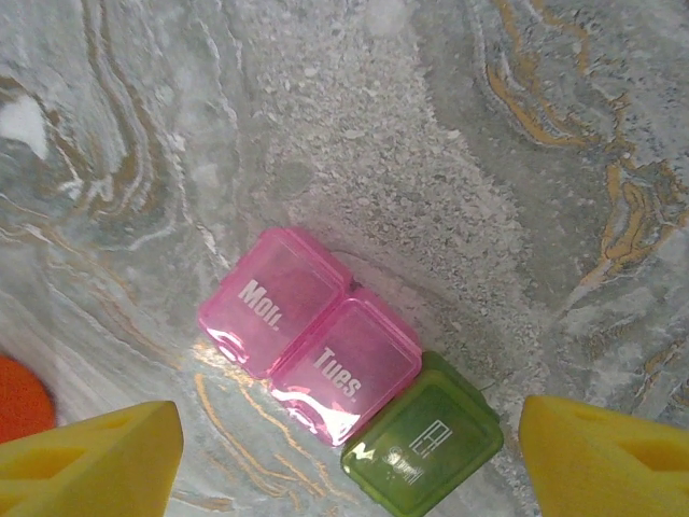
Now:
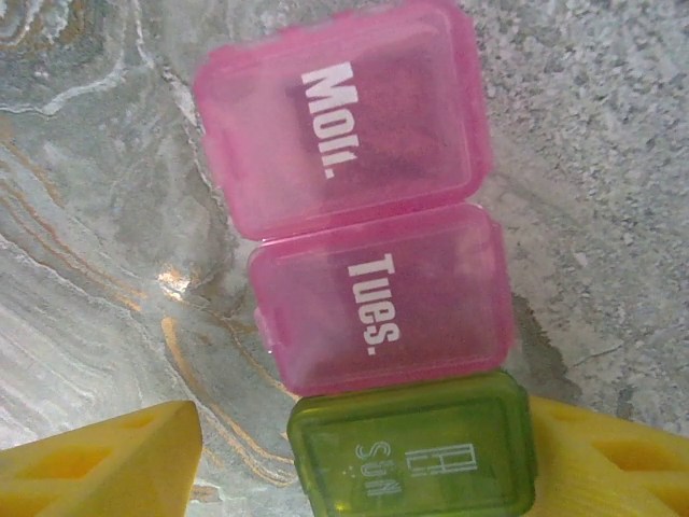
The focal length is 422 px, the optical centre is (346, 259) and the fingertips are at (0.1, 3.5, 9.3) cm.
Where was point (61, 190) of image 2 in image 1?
[136, 294]
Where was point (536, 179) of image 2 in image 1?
[420, 277]
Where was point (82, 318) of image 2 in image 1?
[144, 375]
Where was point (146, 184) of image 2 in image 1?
[187, 289]
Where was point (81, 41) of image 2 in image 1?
[152, 210]
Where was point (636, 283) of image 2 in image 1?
[495, 340]
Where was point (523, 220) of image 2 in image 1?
[416, 302]
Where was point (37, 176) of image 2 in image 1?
[122, 286]
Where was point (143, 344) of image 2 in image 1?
[182, 392]
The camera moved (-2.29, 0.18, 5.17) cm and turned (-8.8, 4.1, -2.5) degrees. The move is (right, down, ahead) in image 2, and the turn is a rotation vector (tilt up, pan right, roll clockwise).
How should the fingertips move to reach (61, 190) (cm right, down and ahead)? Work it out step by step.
Same point in image 1: (136, 294)
Lens distortion: small
With the camera's turn undone = (136, 294) rotated by (8.8, -4.1, 2.5) degrees = (97, 219)
Shift in x = 97 - 61 = 36 px
Pixels from centre = 97 - 346 = -249 px
Depth = (focal length × move right - pixels from centre × move ahead) / shift = (422 × (-2.29) - (-249) × 5.17) / 36 = (-966.38 - (-1287.33)) / 36 = 320.95 / 36 = 8.9 cm
Right of the camera = (x - centre x) × depth / focal length = (61 - 346) × 8.9 / 422 = -6.0 cm
Down from the camera = (y - centre y) × depth / focal length = (190 - 259) × 8.9 / 422 = -1.5 cm
Offset = (right, down, depth) - fingertips = (-6.0, -1.5, 8.9) - (0.1, 3.5, 9.3) = (-6.1, -5.0, -0.4) cm
If I closed now, would that point be between the fingertips? no
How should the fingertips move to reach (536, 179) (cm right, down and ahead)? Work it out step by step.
Same point in image 1: (420, 277)
Lens distortion: small
With the camera's turn undone = (420, 277) rotated by (8.8, -4.1, 2.5) degrees = (390, 215)
Shift in x = 390 - 536 = -146 px
Pixels from centre = 390 - 346 = 44 px
Depth = (focal length × move right - pixels from centre × move ahead) / shift = (422 × (-2.29) - 44 × 5.17) / (-146) = (-966.38 - 227.48) / (-146) = -1193.86 / (-146) = 8.2 cm
Right of the camera = (x - centre x) × depth / focal length = (536 - 346) × 8.2 / 422 = 3.7 cm
Down from the camera = (y - centre y) × depth / focal length = (179 - 259) × 8.2 / 422 = -1.6 cm
Offset = (right, down, depth) - fingertips = (3.7, -1.6, 8.2) - (0.1, 3.5, 9.3) = (3.6, -5.1, -1.1) cm
If I closed now, would that point be between the fingertips? no
